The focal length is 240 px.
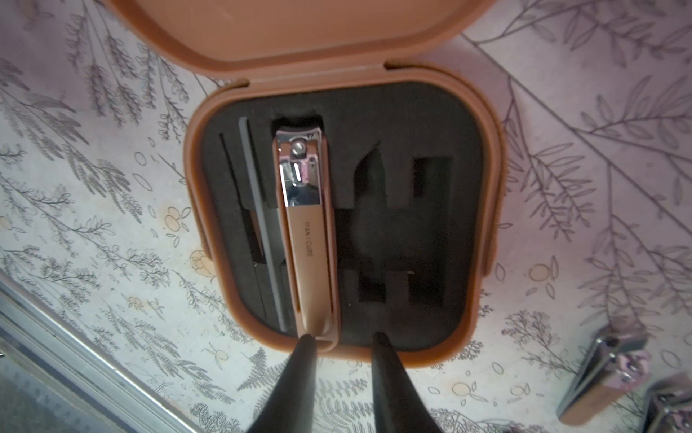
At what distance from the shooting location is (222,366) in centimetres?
16.4

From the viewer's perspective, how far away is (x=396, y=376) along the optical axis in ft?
0.237

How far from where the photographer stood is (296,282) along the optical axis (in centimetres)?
10.2

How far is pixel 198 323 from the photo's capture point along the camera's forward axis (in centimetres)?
15.3

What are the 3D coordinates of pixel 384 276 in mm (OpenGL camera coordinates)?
(18, -25, -102)

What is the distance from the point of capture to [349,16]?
0.217 feet

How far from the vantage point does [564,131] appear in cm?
8.0

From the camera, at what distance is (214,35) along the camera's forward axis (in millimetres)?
73

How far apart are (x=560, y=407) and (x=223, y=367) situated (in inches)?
7.56

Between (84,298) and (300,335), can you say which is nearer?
(300,335)

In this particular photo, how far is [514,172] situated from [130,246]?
0.194m

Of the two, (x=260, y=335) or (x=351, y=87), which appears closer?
(x=351, y=87)

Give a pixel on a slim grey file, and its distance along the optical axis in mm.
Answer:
(264,224), 100 mm

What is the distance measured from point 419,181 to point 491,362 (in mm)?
96

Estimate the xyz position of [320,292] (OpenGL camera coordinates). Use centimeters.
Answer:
(-0.9, -3.1, -10.1)

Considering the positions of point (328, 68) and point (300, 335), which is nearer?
point (328, 68)

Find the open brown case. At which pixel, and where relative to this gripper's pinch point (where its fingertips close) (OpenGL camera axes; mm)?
[491,224], offset (48, 47, 16)

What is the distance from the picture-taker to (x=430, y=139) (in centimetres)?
7.7
